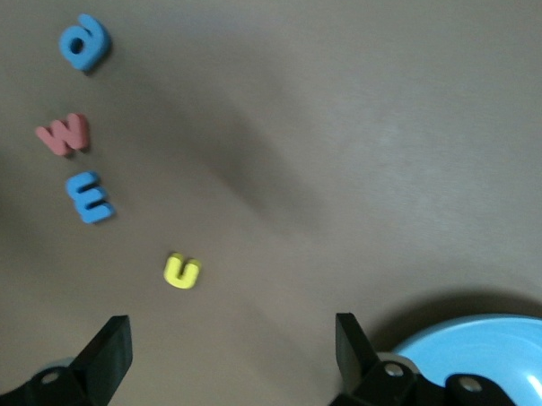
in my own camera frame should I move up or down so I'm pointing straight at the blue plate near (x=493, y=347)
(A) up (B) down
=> B
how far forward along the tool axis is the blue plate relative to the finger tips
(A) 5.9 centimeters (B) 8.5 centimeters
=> B
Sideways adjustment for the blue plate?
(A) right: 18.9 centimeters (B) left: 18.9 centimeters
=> A
